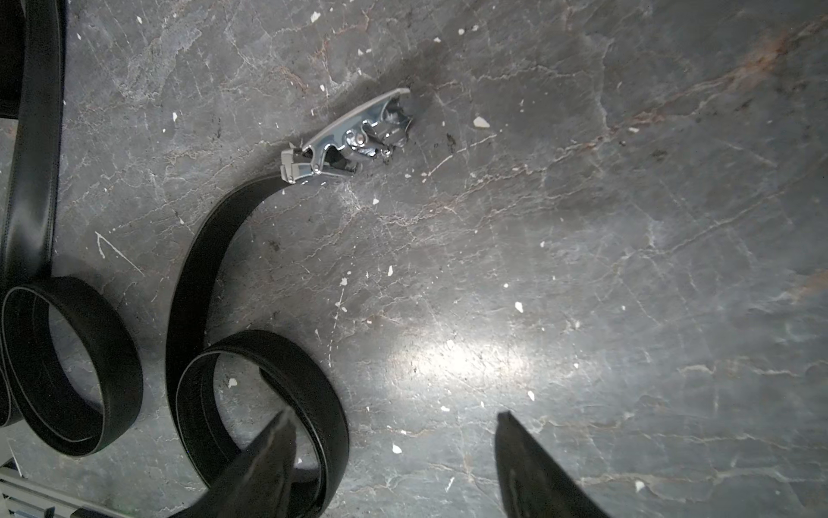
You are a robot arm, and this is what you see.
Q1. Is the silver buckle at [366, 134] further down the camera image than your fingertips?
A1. No.

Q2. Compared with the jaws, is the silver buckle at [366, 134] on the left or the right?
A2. From what I can see, left.

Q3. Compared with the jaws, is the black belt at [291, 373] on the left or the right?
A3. From what I can see, left.

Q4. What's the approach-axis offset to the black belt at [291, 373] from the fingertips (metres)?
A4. 0.096 m ahead.

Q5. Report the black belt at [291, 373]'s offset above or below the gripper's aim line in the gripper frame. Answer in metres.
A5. It's 0.080 m down.

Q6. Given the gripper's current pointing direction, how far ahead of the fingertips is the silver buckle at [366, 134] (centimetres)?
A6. The silver buckle at [366, 134] is 12.0 cm ahead.

